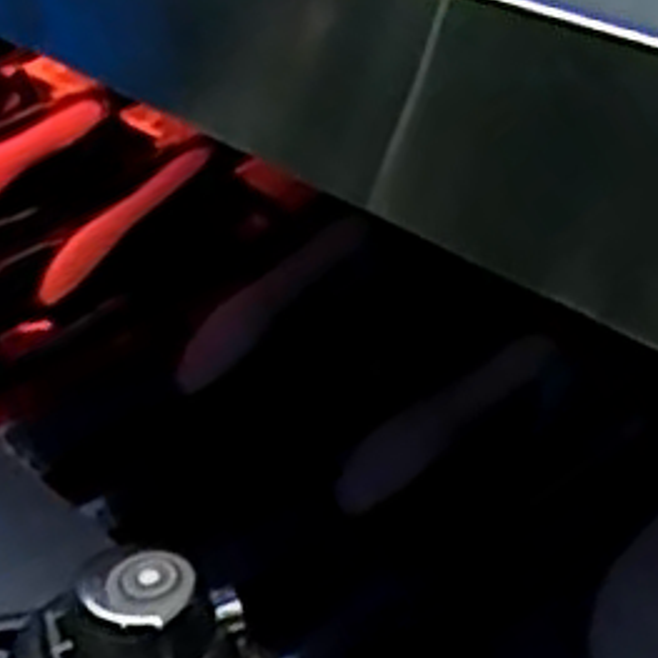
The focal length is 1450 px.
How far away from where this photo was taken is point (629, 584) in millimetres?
828

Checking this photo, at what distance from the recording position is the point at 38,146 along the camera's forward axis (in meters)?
1.37

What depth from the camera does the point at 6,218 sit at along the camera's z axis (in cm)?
130.5

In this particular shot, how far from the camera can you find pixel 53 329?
1213mm

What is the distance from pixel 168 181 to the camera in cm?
125.5

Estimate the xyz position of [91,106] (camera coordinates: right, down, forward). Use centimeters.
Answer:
(-23.1, -21.6, 139.6)

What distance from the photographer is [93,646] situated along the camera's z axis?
0.50m

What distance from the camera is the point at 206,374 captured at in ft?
3.56

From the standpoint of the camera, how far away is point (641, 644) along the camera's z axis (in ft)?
2.67

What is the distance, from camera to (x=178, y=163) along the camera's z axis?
50.11 inches

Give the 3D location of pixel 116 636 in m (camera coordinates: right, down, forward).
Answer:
(-0.071, 0.102, 0.497)
